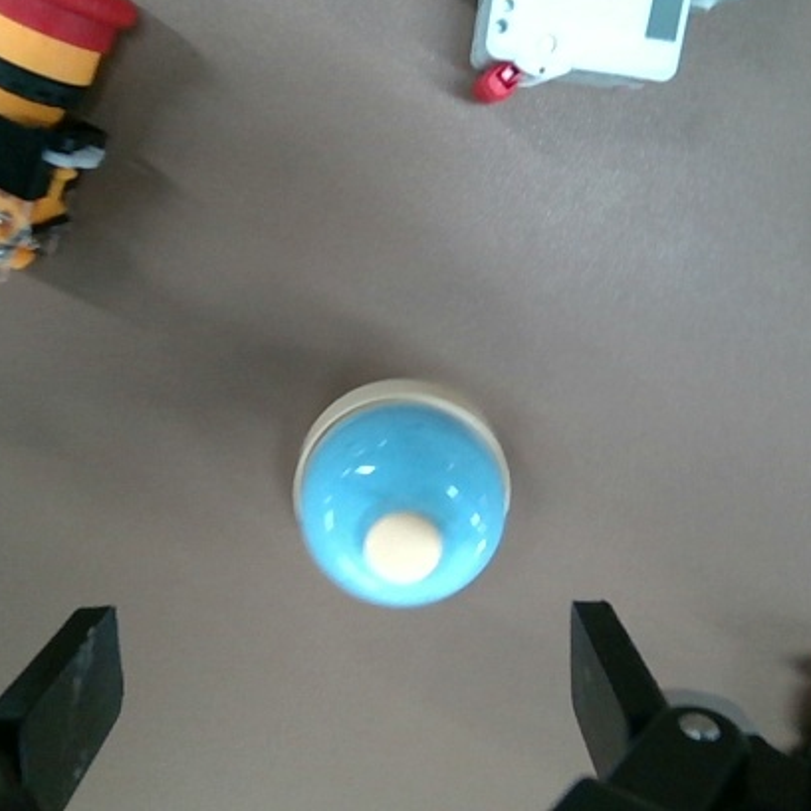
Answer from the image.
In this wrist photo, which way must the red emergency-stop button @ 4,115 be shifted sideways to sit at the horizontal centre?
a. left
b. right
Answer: b
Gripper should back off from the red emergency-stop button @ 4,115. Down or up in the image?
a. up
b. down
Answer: b
